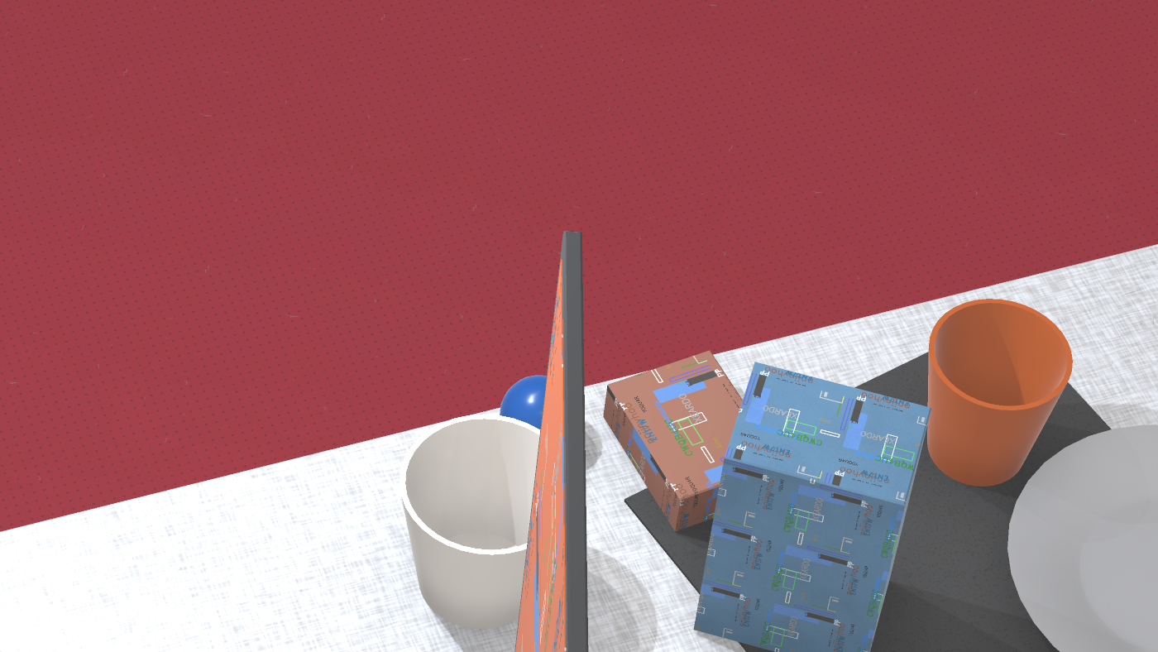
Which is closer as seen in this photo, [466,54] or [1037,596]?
[1037,596]

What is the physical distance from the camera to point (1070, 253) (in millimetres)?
3166

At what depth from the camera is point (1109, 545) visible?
1.963m

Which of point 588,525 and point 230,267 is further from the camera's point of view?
point 230,267

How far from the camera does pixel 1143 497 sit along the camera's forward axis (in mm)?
1986

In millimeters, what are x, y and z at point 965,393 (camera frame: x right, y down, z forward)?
(213, 37, 2008)

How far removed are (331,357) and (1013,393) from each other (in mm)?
1116

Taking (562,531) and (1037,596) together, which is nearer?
(562,531)

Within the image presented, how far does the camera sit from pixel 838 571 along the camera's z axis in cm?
184.0

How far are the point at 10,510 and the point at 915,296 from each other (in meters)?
0.791

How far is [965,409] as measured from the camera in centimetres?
193.0

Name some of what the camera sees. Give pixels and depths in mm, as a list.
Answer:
- box [809, 514]: 1813 mm

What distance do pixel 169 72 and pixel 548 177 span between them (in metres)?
0.351

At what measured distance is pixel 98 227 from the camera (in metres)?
3.096

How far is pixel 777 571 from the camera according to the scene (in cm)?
185.3

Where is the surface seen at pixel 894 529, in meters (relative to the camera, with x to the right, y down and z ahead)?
(0.156, 0.101, 1.804)

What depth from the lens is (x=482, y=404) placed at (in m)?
3.005

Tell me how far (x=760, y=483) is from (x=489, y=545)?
0.191 meters
